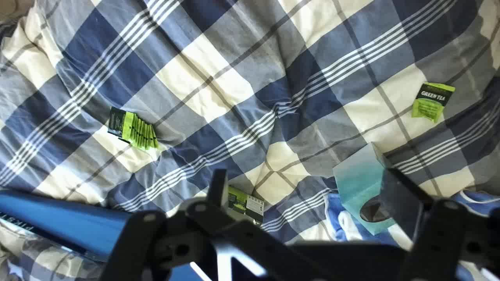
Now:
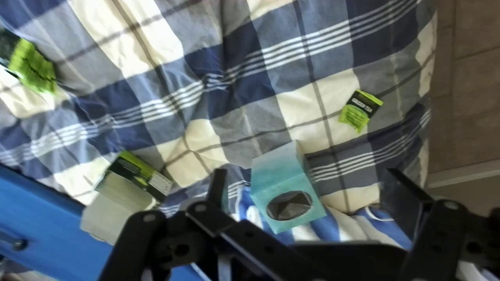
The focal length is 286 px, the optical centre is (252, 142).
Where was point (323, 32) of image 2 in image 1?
[378, 39]
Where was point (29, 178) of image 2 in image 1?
hidden
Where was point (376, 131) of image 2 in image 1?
[454, 116]
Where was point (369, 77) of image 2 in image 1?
[435, 67]
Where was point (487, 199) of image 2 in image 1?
out of view
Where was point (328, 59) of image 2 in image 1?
[388, 62]
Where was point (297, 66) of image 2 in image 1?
[358, 76]
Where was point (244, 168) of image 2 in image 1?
[326, 178]
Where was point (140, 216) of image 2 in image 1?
on the gripper
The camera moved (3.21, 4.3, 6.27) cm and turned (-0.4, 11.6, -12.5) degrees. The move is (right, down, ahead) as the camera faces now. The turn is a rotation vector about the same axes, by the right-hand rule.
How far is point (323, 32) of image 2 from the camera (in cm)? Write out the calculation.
In image 1: (378, 39)
Lens distortion: small
With the camera's turn undone = (378, 39) rotated by (0.4, -11.6, 12.5) degrees = (332, 66)
Parallax in y = 66 − 32 = 34 px
Pixels from centre = 66 − 142 = -76 px
Depth = (focal length × move down − pixels from centre × move ahead) ÷ parallax = (286 × 4.3 − (-76) × 6.27) ÷ 34 = (1229.8 − (-476.52)) ÷ 34 = 1706.32 ÷ 34 = 50.2 cm
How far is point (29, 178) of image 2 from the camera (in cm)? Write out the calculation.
In image 1: hidden, so can't triangulate
Depth ≈ 73.8 cm
